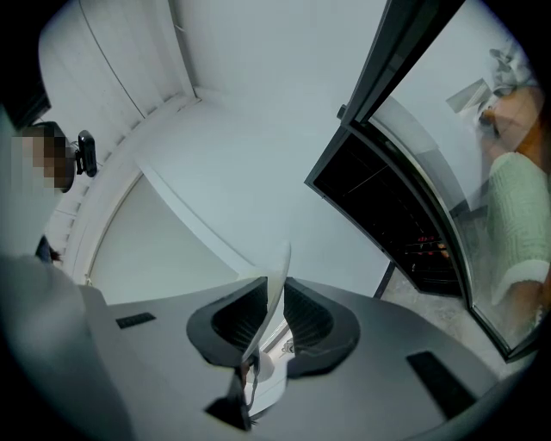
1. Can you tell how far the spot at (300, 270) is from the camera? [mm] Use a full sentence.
From where the picture was taken, the spot at (300, 270) is about 741 mm away.
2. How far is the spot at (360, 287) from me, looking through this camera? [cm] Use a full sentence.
Along the camera's viewing axis, the spot at (360, 287) is 72.9 cm out.
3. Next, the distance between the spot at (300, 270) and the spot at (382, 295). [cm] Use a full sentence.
The direct distance between the spot at (300, 270) and the spot at (382, 295) works out to 70.6 cm.
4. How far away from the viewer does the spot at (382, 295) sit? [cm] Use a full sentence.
From the lens, the spot at (382, 295) is about 72.9 cm away.
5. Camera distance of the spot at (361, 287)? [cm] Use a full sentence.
The spot at (361, 287) appears at a camera distance of 72.9 cm.
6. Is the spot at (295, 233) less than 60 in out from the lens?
Yes.
